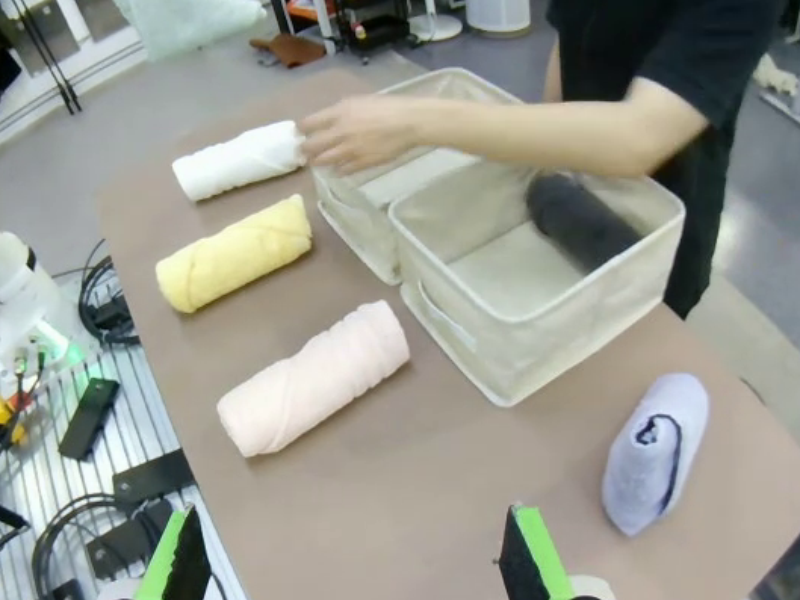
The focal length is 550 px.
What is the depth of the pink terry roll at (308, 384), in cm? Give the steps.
Physical span: about 21.2 cm
Endpoints: (231, 436), (399, 324)
Span in the image = sqrt((399 - 231)^2 + (436 - 324)^2) = 202 px
Distance from the camera = focal length * physical span / span in the image = 550 * 21.2 / 202 = 57.7 cm
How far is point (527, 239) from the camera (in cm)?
70.0
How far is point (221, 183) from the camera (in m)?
0.86
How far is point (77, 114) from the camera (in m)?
3.35
